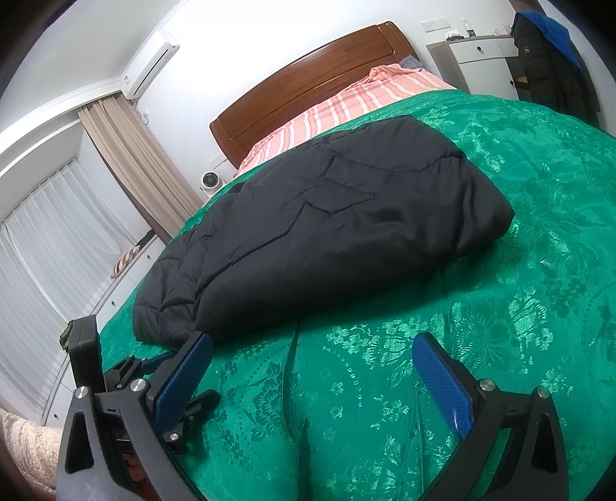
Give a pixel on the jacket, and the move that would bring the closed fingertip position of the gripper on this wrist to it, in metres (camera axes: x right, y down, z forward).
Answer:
(327,239), offset (0.012, -0.053, 0.028)

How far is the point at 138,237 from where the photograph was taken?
2.319m

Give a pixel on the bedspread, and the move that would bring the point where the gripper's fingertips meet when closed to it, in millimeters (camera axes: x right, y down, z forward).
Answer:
(500, 347), offset (100, 7, -39)

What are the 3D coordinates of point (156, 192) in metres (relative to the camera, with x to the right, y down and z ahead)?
(-1.626, -0.772, 2.100)

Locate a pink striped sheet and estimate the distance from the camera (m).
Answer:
(346, 108), 1.265 m

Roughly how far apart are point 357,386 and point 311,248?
0.094 meters

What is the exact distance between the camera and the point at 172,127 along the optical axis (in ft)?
6.705

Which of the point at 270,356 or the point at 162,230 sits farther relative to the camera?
the point at 162,230

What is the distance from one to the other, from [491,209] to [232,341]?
9.74 inches

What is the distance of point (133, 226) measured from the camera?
7.377 ft

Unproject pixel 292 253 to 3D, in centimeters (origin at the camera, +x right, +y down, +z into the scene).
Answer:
(-1.1, -0.8, 16.8)

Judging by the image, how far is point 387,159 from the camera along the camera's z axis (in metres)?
0.165

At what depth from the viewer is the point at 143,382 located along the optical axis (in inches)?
2.45

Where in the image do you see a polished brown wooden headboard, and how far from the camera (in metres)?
(308, 84), 1.489 metres

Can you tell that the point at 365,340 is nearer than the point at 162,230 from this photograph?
Yes

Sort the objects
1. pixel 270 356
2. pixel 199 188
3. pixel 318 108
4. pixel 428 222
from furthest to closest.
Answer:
pixel 199 188
pixel 318 108
pixel 270 356
pixel 428 222

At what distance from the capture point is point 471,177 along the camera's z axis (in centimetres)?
12.0

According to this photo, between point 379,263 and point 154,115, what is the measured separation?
3.124 meters

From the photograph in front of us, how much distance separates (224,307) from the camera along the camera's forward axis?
7.64 inches

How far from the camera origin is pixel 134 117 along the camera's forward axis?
188.8 cm

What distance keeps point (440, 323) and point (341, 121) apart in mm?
1353
